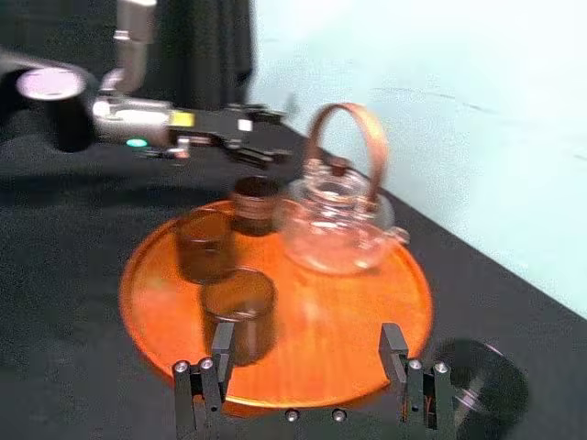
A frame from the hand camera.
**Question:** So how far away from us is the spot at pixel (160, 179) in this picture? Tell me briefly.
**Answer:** It's about 0.616 m away.

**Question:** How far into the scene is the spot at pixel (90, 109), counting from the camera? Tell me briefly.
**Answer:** Roughly 0.410 m.

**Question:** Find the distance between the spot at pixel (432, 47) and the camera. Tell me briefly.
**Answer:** It's about 0.529 m away.

